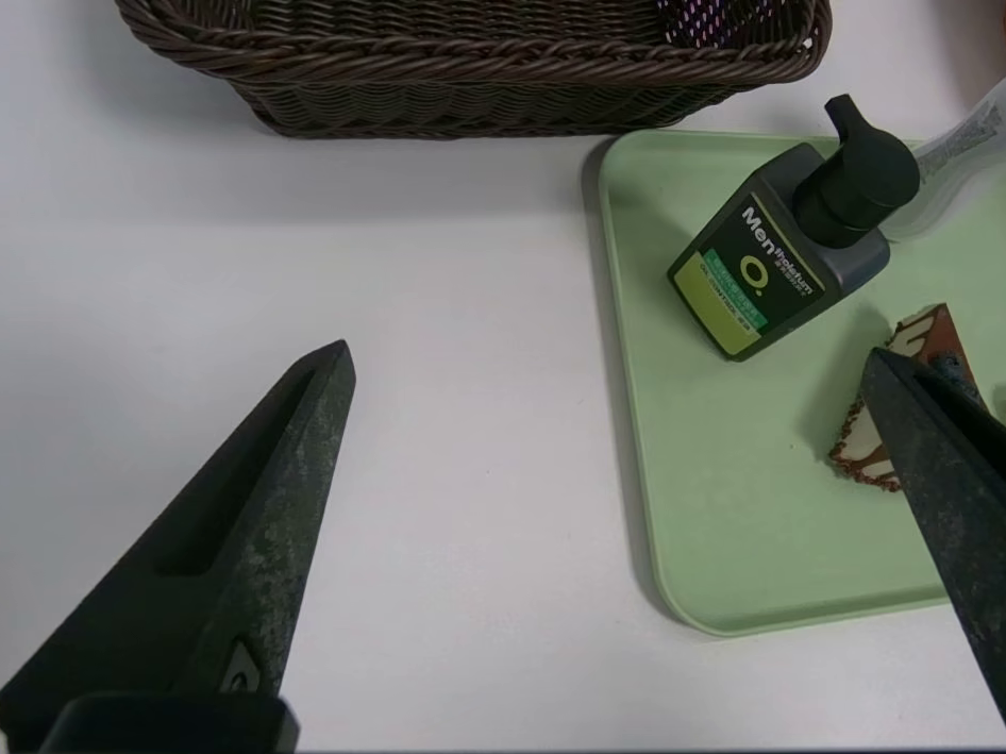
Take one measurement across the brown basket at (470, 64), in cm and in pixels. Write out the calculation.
Physical span: about 25.6 cm
Edge pixels: (195, 70), (814, 70)
Apparent span = 814 - 195 = 619 px
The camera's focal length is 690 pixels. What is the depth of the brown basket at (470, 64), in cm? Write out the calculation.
Depth = focal length * physical span / apparent span = 690 * 25.6 / 619 = 28.5 cm
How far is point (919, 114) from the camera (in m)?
0.45
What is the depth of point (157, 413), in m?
0.30
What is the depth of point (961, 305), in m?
0.41
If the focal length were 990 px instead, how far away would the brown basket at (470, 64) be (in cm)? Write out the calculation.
Depth = focal length * physical span / apparent span = 990 * 25.6 / 619 = 40.9 cm
